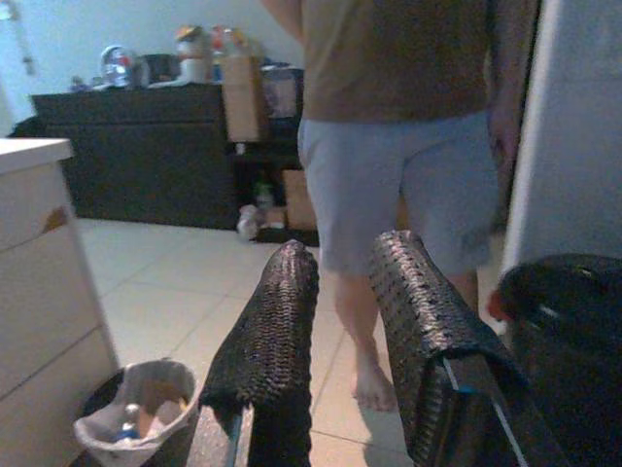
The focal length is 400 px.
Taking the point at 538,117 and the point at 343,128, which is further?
the point at 538,117

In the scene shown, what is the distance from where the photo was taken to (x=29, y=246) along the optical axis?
2.542ft

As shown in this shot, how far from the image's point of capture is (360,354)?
41.59 inches

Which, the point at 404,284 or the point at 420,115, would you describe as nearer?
the point at 404,284

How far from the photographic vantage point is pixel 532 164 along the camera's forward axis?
1.016m

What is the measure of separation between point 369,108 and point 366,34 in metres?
0.120

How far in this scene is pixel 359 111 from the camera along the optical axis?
2.347 feet

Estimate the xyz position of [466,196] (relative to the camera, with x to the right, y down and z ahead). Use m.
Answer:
(0.287, -0.069, 0.748)

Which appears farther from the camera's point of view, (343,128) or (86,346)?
(86,346)

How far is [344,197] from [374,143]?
120mm

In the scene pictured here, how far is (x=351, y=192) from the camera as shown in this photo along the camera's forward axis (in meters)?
0.771

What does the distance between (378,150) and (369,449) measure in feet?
2.359

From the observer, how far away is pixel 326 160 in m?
0.771

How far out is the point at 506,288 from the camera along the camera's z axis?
84.4cm

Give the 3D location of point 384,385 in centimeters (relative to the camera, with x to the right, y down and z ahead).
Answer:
(19.0, 41.3, 106.9)

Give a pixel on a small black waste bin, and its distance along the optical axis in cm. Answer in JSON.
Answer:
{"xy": [136, 413], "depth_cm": 88.2}

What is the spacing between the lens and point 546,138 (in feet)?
3.222

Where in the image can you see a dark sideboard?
(136,146)

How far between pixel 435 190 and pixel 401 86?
20.3 centimetres
